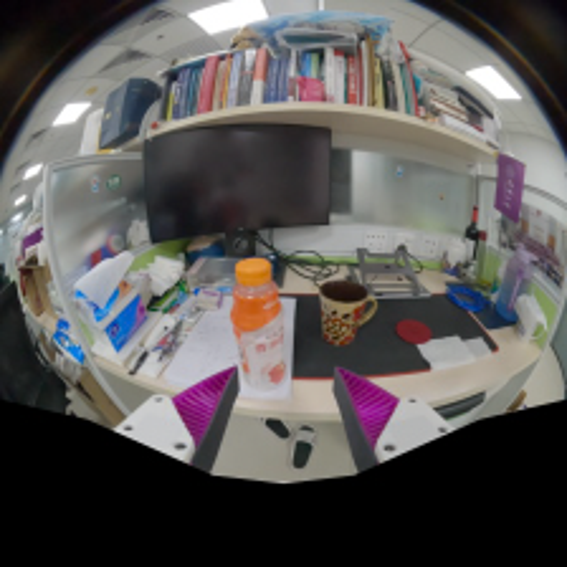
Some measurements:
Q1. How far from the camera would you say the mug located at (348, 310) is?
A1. 352 mm.

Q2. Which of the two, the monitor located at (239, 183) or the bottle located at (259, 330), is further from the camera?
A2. The monitor.

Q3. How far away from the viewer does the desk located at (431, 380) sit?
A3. 287 mm.

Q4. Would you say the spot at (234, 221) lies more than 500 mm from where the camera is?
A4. Yes.

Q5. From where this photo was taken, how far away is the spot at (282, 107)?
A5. 389 mm.

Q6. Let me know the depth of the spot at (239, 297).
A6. 237 mm.

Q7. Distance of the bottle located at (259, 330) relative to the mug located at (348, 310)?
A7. 171 mm.

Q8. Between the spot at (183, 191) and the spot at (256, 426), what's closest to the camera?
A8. The spot at (183, 191).

